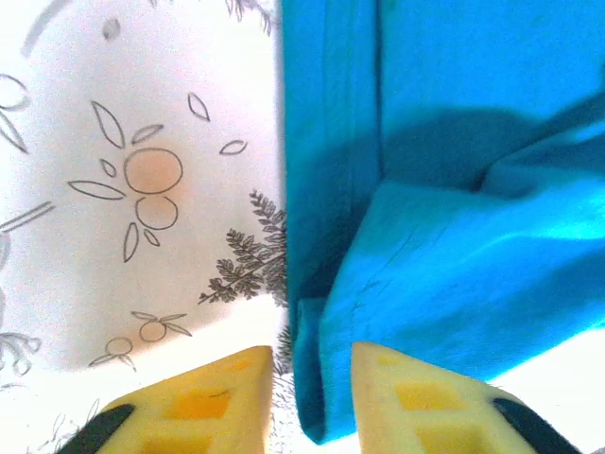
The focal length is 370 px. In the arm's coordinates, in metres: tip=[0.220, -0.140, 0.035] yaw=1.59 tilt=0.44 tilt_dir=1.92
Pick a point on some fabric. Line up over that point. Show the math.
Fabric: pixel (389, 94)
Spot straight below the gripper: (284, 321)
Error right in the image ≈ 0.032 m
Error up in the image ≈ 0.065 m
Image right, in the arm's axes = (cos(yaw), sin(yaw)) = (cos(1.59), sin(1.59)) = (-0.019, 1.000)
Image up, in the arm's axes = (-sin(yaw), cos(yaw)) = (-1.000, -0.019)
Move = error right × image right + error up × image up = 0.032 × (-0.019, 1.000) + 0.065 × (-1.000, -0.019) = (-0.066, 0.031) m
Target = tip + move = (0.220, -0.140) + (-0.066, 0.031) = (0.154, -0.109) m
Distance to move = √((-0.066)² + 0.031²) = 0.073 m
Lined up before the move (within 0.02 m)? 0.073 ≥ 0.02, so no
